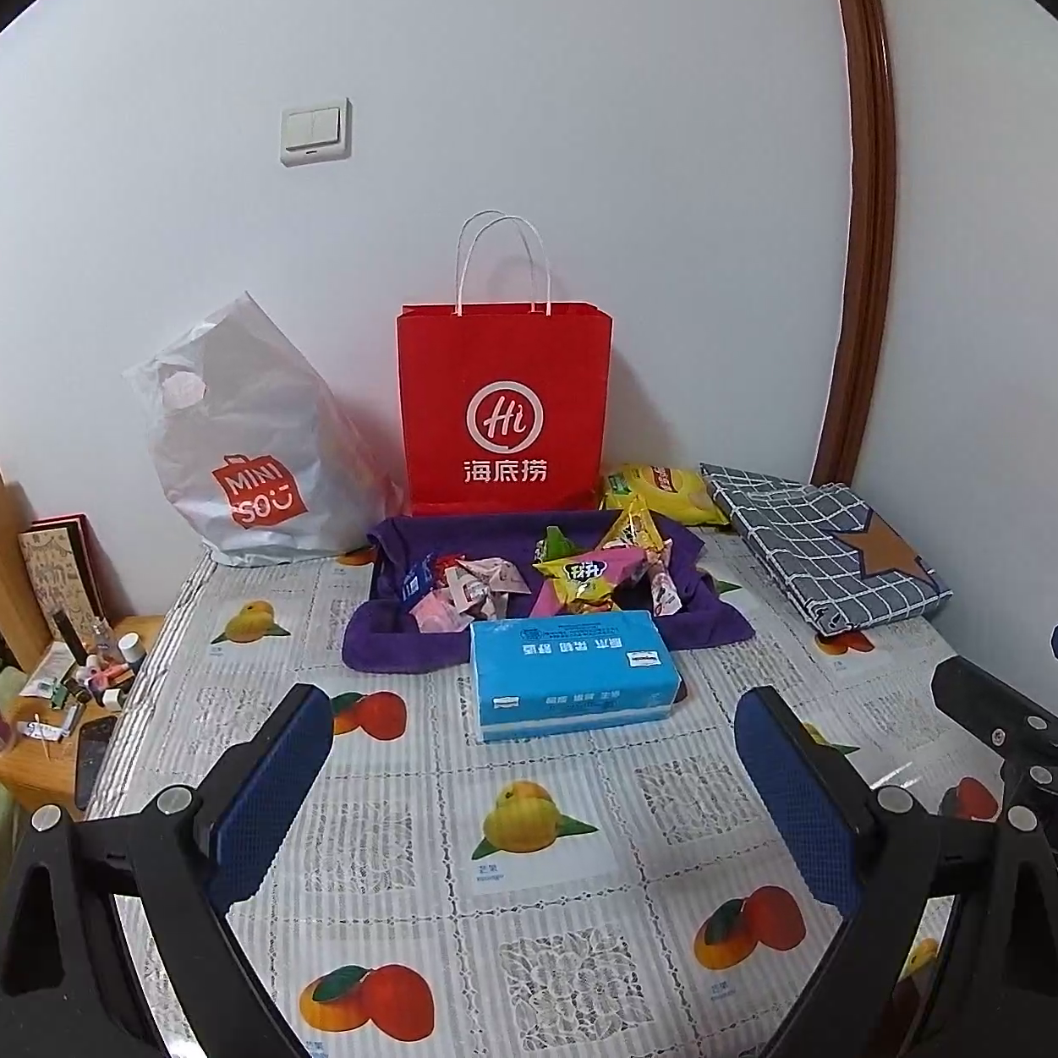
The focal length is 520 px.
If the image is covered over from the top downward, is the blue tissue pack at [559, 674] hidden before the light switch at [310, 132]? No
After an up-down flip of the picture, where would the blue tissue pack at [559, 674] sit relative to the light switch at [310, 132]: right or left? Right
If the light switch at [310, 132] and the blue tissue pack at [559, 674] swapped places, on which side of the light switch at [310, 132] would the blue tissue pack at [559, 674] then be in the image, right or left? Left
